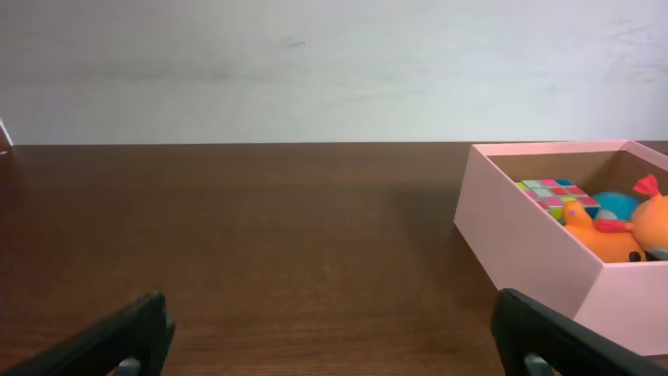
[request] Would a 30 centimetres advance of the TCP along its approach vector fall short of the orange toy located at <616, 247>?
[reply] No.
[request] fingertips—the colour-tiled puzzle cube distance? No need to be exact.
[reply] About 36 centimetres.
[request] Please say if the blue toy located at <620, 204> is on the left or right of the tool.
[reply] Right.
[request] Side of the orange toy located at <616, 247> with respect to the end effector: left or right?
[reply] Right.
[request] How deep is the blue toy located at <620, 204> relative to the fingertips, in the gripper's pointing direction? No need to be exact.
[reply] About 23 centimetres.
